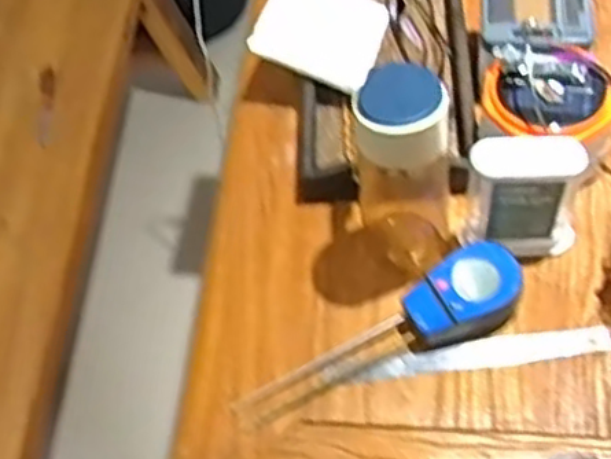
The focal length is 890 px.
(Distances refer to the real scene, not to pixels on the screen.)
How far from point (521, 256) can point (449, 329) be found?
0.10 m

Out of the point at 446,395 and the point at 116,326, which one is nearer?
the point at 446,395

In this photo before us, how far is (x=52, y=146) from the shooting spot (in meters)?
1.23

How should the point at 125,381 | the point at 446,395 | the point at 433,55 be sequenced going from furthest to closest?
the point at 125,381
the point at 433,55
the point at 446,395

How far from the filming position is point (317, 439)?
0.66 m

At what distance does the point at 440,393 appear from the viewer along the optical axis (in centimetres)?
67.1

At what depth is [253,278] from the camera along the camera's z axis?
0.74 metres

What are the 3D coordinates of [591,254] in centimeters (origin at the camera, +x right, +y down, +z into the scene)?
(23.5, 2.1, 71.9)

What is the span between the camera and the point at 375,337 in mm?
700

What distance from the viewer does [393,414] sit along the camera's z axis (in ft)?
2.19

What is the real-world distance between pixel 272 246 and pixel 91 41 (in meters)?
0.68

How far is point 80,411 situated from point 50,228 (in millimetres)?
534

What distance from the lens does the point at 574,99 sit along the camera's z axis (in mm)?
704

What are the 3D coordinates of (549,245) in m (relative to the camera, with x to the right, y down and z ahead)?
(0.199, 0.013, 0.712)

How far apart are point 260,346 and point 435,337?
14.0 centimetres

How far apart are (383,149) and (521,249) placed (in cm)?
19.3

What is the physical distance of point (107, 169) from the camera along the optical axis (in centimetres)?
164.9

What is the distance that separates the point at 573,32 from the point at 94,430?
1153mm

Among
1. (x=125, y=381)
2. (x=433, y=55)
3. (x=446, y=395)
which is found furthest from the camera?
(x=125, y=381)

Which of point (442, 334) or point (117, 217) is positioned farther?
point (117, 217)

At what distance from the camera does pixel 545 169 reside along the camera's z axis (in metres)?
0.65

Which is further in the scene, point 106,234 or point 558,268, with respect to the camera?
point 106,234

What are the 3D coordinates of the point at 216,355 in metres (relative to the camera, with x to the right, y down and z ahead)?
(-0.071, 0.100, 0.707)
